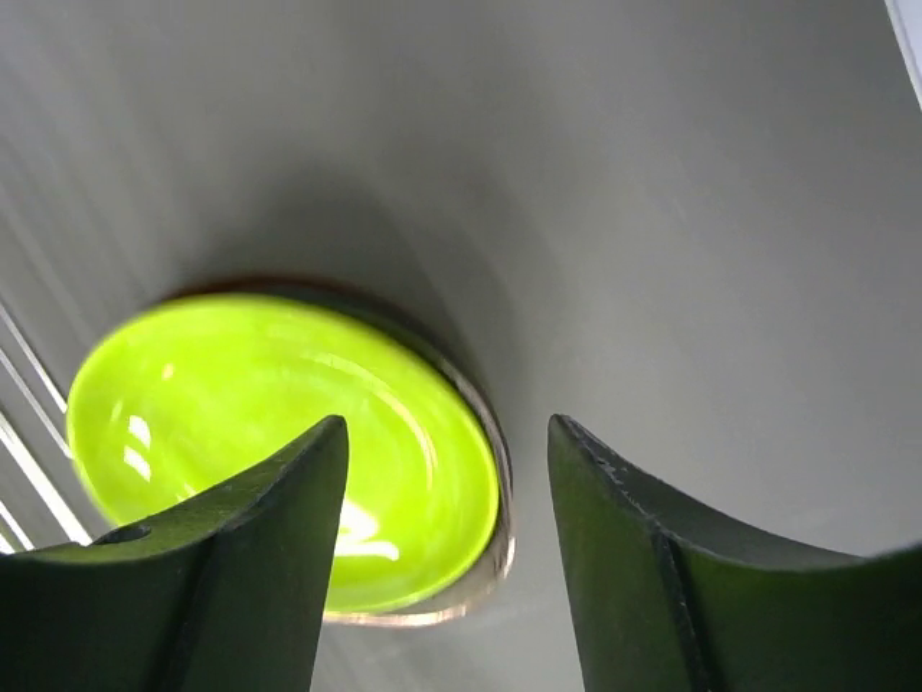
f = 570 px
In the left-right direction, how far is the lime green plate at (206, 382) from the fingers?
left by 89mm
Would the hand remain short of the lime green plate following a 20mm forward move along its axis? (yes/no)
yes
